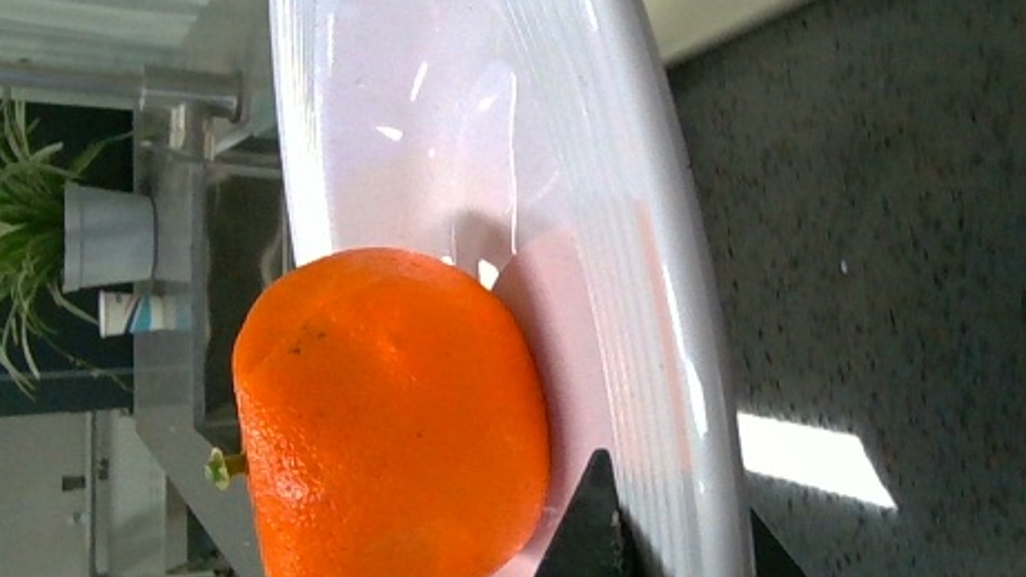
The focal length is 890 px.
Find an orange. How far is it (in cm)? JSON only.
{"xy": [390, 408], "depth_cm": 14.4}
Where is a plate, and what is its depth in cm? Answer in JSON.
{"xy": [475, 99], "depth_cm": 16.9}
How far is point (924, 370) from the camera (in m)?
0.217
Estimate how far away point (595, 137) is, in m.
0.073
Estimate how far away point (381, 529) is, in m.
0.142
